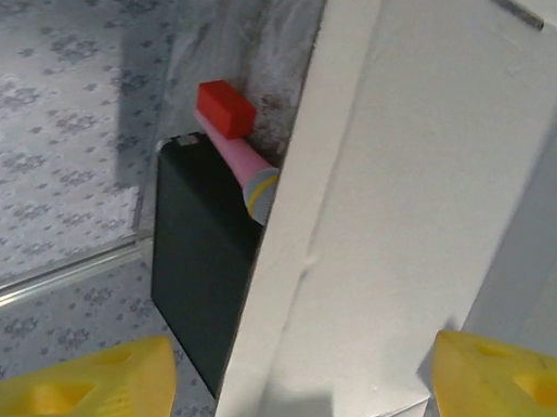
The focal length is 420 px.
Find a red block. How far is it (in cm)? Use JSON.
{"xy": [222, 104], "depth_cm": 40.0}
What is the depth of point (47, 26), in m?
0.426
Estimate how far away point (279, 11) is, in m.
0.347
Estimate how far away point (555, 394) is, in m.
0.071
